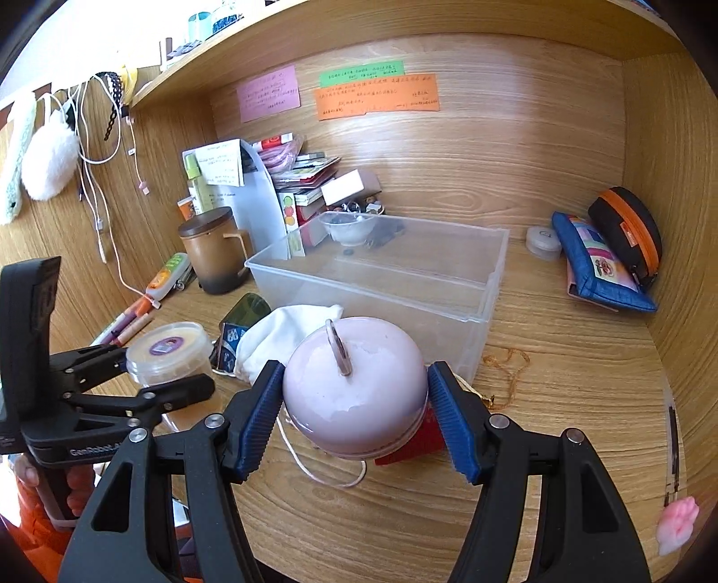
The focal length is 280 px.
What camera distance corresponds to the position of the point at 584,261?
0.237 meters

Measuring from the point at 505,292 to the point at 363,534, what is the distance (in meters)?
0.298

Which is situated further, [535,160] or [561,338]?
[535,160]

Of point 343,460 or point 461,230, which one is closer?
point 343,460

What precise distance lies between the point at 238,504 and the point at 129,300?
16.66 inches

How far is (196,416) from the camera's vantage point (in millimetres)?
153

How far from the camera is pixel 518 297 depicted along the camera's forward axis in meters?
0.294

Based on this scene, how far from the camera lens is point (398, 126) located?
0.380 m

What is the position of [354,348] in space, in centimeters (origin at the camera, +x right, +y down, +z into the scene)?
(0.0, 1.9, 10.4)

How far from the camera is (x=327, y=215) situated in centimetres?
39.6

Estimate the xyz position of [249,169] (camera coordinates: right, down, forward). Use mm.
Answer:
(-162, -199, 373)

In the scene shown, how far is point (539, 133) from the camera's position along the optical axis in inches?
11.51

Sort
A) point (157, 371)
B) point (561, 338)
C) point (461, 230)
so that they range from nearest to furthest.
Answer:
point (157, 371) → point (561, 338) → point (461, 230)

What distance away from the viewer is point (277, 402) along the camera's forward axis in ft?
0.327

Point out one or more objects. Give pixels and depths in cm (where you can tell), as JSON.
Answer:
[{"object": "pink dome gadget", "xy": [354, 385], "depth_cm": 9.4}, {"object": "wood-grain desk", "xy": [561, 358], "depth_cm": 21.1}, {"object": "shelf", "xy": [215, 50]}, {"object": "back panel", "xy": [493, 147], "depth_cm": 34.1}, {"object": "clear bin", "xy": [390, 277]}]

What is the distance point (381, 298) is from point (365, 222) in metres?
0.192

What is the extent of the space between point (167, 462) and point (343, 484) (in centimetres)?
14.3

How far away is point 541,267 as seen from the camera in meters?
0.336
